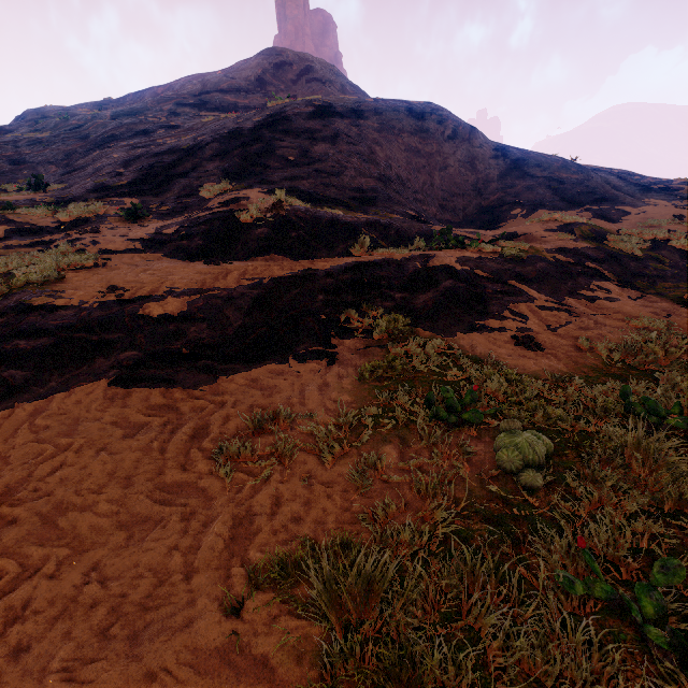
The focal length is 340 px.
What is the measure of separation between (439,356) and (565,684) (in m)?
3.48

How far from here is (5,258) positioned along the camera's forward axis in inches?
266

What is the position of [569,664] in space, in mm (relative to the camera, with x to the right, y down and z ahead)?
(850, 1212, 1299)

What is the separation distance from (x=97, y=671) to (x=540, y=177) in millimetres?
20842

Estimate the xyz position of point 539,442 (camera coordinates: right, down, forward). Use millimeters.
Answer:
(1470, 741, 2592)

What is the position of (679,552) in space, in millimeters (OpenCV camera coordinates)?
(1786, 1106, 1829)

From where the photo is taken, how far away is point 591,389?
388cm

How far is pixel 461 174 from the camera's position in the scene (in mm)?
16656

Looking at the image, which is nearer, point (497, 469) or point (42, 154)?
point (497, 469)

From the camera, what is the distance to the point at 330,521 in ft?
7.36

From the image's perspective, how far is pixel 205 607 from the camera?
1737 millimetres

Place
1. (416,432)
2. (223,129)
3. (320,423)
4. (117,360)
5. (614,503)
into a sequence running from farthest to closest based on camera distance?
(223,129), (117,360), (320,423), (416,432), (614,503)

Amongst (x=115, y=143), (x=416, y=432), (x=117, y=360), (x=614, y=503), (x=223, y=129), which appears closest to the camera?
(x=614, y=503)

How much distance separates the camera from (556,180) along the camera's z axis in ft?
54.4

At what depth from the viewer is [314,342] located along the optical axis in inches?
198

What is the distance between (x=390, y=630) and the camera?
1.50 meters

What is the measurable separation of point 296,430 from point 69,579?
1.83m

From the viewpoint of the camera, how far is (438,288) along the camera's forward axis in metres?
6.12

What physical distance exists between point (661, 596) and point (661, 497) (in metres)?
0.92

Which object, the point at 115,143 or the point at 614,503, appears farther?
the point at 115,143

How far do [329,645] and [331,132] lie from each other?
53.1ft

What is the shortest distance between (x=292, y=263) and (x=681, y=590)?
20.2 feet

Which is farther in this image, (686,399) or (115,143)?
(115,143)
